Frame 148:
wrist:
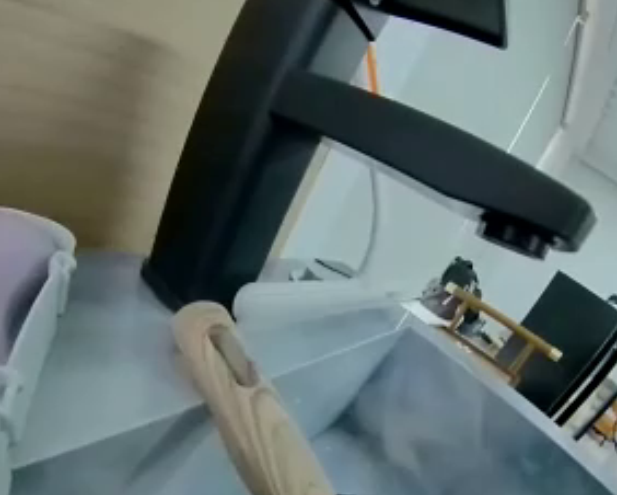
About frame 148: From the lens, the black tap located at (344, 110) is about 11.2 centimetres away.
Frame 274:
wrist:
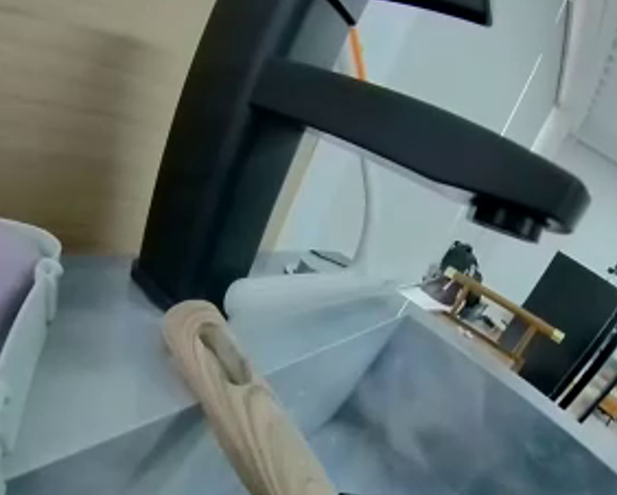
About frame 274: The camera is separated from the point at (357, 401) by 32.6 centimetres.
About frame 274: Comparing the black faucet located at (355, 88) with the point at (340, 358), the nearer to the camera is the black faucet located at (355, 88).
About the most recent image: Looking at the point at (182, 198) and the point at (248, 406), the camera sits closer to the point at (248, 406).
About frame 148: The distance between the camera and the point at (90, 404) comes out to 8.3 centimetres.
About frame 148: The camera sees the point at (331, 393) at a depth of 23.6 centimetres.
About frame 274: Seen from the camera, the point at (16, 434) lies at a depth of 6.0 centimetres.
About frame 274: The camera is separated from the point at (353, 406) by 32.6 centimetres.
